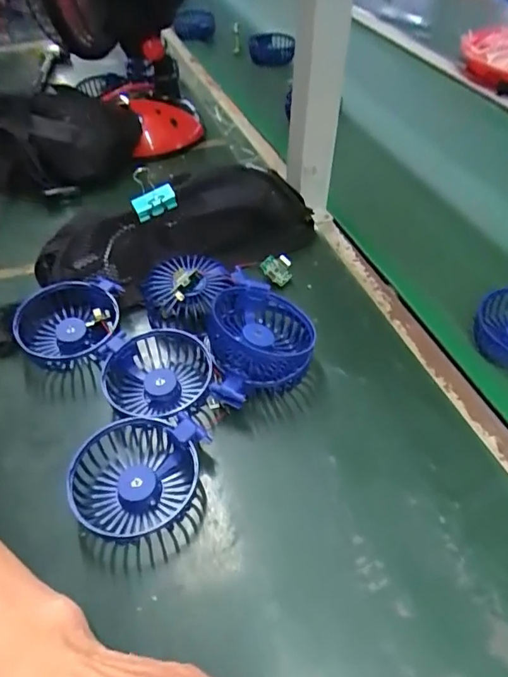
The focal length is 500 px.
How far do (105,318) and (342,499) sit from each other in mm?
270

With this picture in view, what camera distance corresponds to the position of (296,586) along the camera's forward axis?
326 millimetres

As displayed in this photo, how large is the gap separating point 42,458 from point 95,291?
0.545 ft

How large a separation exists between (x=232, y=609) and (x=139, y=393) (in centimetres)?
18.5

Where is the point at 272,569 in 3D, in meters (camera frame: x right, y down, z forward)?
(0.012, 0.155, 0.334)

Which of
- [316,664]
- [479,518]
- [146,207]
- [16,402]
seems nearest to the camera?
[316,664]

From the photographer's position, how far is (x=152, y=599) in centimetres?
32.7

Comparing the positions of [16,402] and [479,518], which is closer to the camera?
[479,518]

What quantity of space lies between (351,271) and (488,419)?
0.646 ft

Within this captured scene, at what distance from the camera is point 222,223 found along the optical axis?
0.527 metres

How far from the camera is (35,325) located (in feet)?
1.581

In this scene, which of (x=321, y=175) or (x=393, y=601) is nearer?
(x=393, y=601)

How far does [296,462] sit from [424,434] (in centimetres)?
10.2

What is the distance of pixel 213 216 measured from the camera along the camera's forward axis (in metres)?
0.522

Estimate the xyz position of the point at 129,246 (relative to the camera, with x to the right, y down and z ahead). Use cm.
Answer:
(-12.5, -9.2, 50.3)

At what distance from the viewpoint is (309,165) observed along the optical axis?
1.781ft

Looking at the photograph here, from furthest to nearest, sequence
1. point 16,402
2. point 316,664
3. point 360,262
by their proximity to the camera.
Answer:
point 360,262 → point 16,402 → point 316,664

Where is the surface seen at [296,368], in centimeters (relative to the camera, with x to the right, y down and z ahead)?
(3.4, 2.4, 39.3)

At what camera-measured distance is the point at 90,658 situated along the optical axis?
238 millimetres

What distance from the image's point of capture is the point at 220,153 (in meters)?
0.688

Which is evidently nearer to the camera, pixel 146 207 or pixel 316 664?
pixel 316 664

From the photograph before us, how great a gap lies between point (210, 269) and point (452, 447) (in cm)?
26.1

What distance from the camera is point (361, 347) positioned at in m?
0.467
